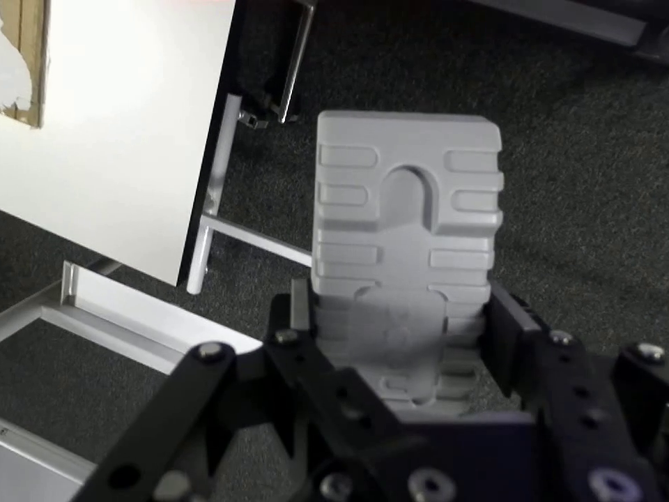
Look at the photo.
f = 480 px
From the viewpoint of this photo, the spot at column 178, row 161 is 19.0 in away.
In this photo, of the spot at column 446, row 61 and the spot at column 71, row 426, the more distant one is the spot at column 71, row 426.
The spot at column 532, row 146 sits 43.3 in from the camera.
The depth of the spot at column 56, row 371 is 67.0 in.
